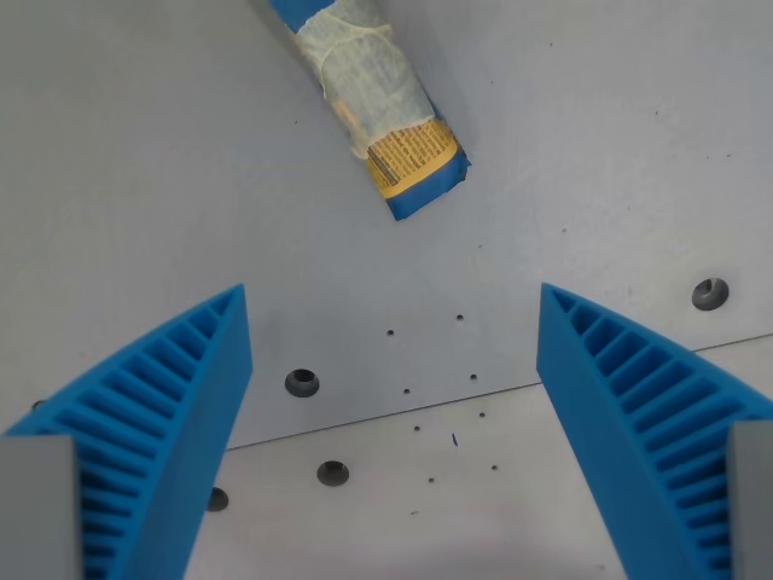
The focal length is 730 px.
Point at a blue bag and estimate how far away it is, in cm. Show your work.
Location: (375, 103)
Edge pixels: (334, 111), (411, 67)
Size in the image = sqrt((411 - 334)**2 + (111 - 67)**2) = 89 px
Actual size ~ 3.7 cm
Depth = focal length * actual size / size in the image = 730 * 3.7 / 89 = 30.3 cm
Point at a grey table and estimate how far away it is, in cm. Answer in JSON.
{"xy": [145, 157], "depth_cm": 33.3}
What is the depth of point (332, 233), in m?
0.350
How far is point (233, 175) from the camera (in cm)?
33.7
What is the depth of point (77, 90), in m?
0.319
